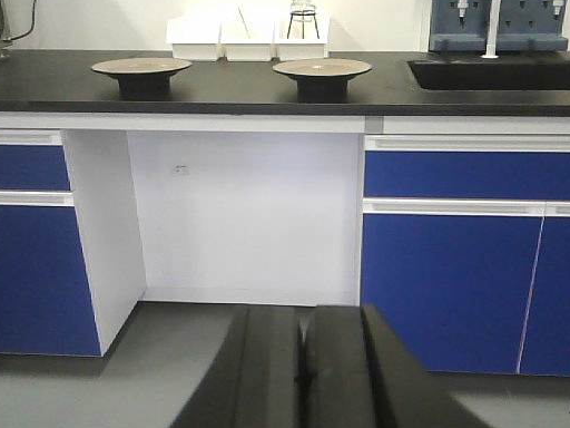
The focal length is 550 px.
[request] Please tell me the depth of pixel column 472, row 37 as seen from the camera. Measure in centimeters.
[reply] ~166.4 centimeters.
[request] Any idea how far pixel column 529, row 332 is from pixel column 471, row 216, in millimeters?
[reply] ~337 millimeters.
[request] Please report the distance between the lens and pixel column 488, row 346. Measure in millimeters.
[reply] ~1333 millimeters.
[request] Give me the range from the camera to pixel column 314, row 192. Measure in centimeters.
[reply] ~160.9 centimeters.
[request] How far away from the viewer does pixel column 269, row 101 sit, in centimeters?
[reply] ~114.2 centimeters.
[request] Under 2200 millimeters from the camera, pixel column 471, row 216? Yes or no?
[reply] Yes.
